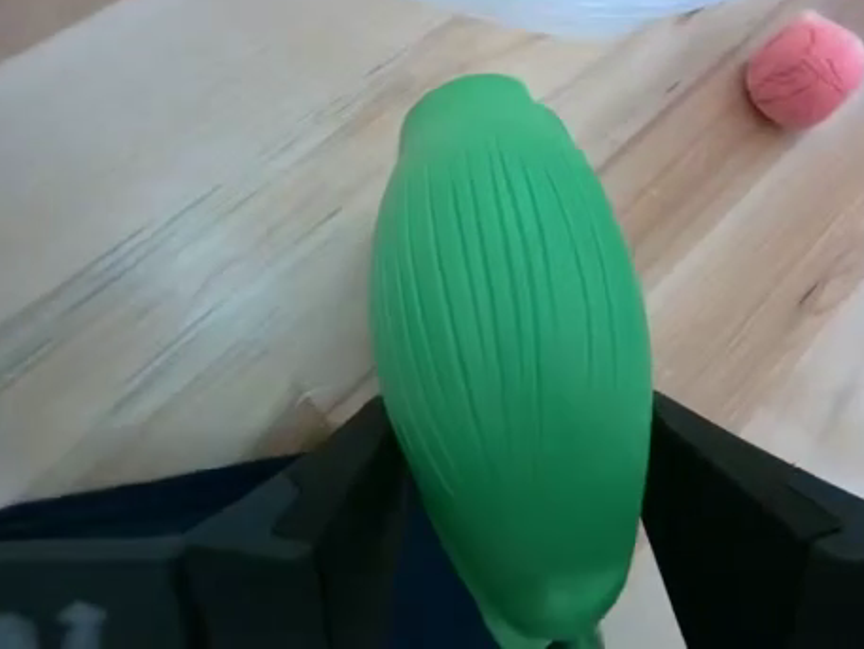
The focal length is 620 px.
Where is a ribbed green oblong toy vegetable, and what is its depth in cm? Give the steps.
Pixel: (505, 299)
Endpoints: (381, 377), (648, 343)
Span in the image = √((648 - 381)² + (377 - 343)²) = 269 px
True span ≈ 3.7 cm
Depth = focal length × true span / span in the image = 620 × 3.7 / 269 = 8.5 cm
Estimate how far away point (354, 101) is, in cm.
14.6
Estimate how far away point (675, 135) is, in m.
0.171
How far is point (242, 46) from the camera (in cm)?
14.0
